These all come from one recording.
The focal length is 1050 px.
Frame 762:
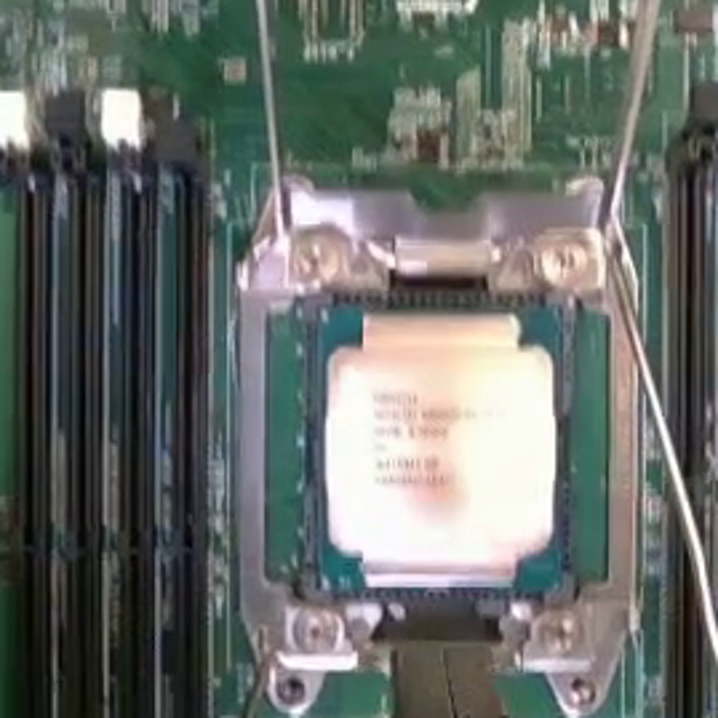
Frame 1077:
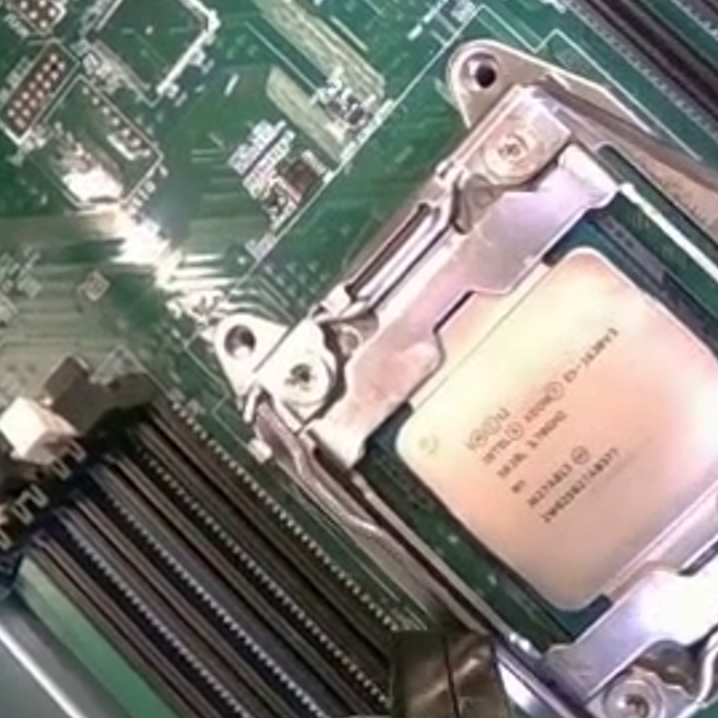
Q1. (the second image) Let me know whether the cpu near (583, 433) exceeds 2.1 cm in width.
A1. Yes

